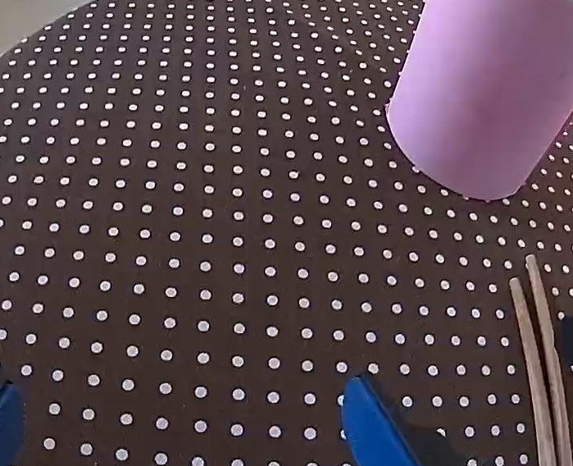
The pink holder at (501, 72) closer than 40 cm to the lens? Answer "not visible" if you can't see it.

yep

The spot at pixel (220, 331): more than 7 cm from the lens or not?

yep

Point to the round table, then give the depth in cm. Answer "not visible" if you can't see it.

(181, 236), 18.1 cm

